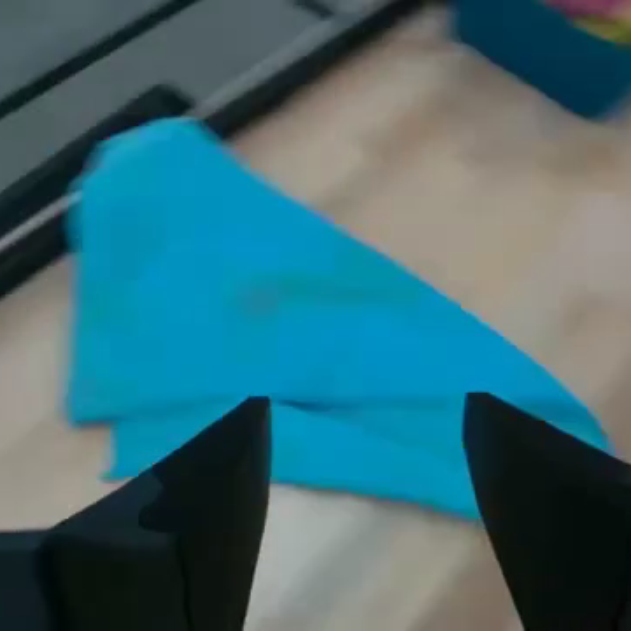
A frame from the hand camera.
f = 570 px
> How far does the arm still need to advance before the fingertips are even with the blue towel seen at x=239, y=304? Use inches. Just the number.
9.7
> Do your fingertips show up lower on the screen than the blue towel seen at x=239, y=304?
yes
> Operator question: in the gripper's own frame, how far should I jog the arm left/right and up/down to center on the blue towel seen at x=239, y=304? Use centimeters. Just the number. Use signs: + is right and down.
[-5.7, 5.7]
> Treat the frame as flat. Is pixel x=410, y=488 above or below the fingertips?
below
